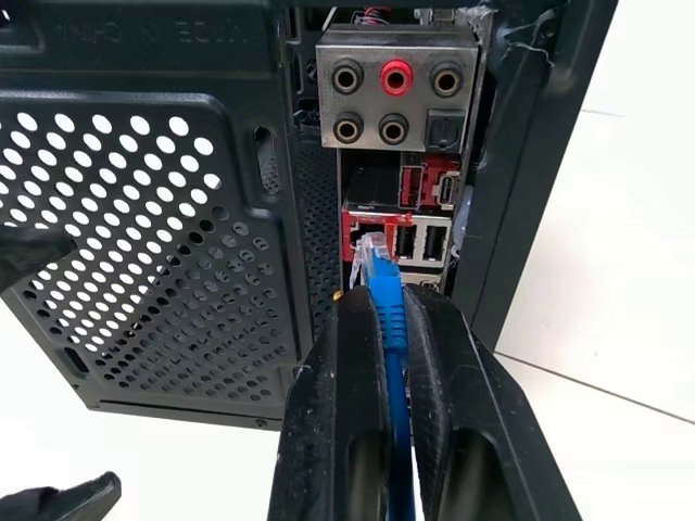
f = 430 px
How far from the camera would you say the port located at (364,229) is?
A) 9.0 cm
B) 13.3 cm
B

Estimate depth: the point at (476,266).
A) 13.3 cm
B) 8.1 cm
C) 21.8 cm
A

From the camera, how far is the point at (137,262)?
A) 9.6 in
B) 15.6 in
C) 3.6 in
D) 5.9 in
D

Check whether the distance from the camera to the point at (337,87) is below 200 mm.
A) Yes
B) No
A

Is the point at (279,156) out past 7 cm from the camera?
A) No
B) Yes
B

